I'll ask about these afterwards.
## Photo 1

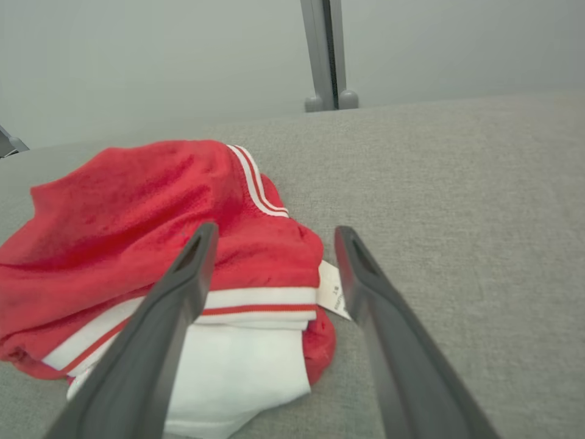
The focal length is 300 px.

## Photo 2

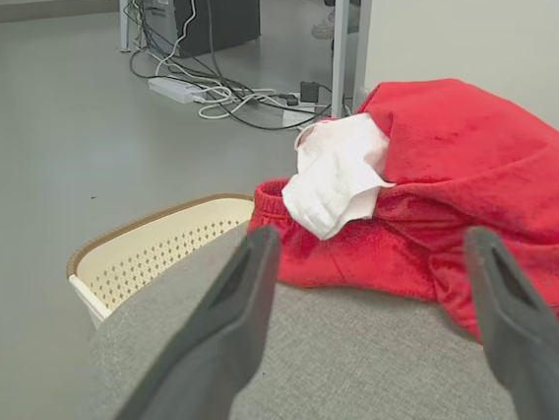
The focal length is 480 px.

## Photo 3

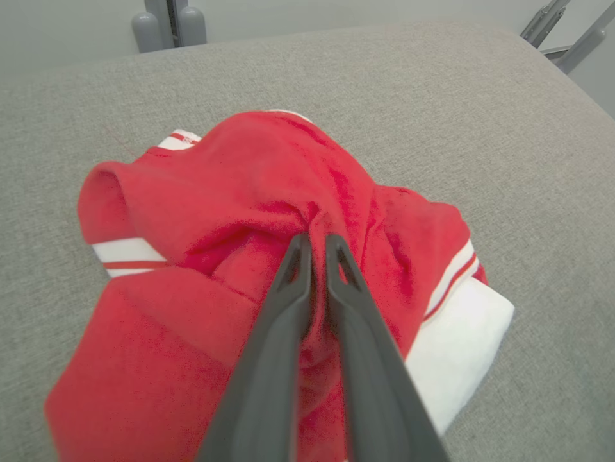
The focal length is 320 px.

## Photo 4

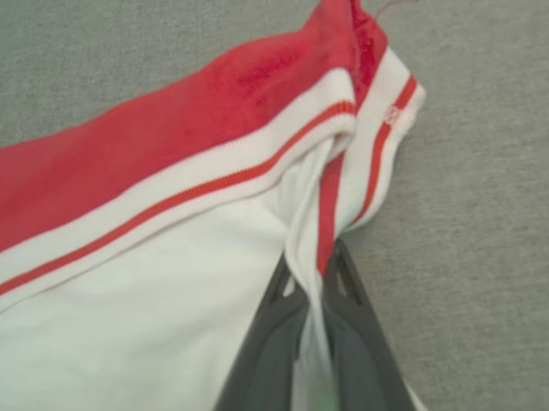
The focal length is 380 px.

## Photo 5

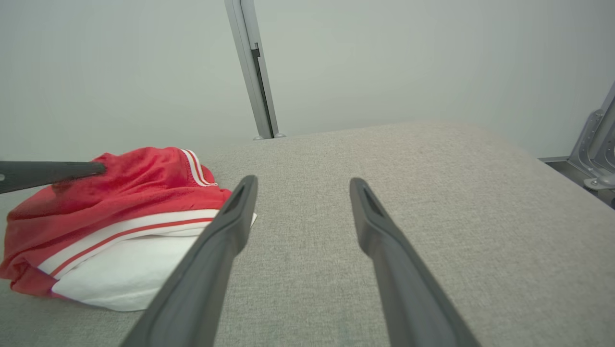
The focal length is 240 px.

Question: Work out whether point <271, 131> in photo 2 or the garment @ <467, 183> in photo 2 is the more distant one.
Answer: point <271, 131> in photo 2

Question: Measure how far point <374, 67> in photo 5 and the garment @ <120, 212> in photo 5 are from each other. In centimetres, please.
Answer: 62.8

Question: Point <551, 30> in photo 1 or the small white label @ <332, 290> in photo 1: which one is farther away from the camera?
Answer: point <551, 30> in photo 1

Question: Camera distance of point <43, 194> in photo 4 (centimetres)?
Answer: 15.1

